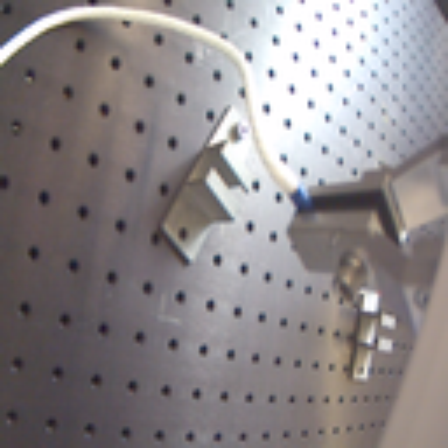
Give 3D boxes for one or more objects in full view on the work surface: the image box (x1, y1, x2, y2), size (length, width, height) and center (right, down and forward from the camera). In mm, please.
silver metal bracket: [161, 108, 248, 262], [85, 41, 35], [0, -19, 247] mm

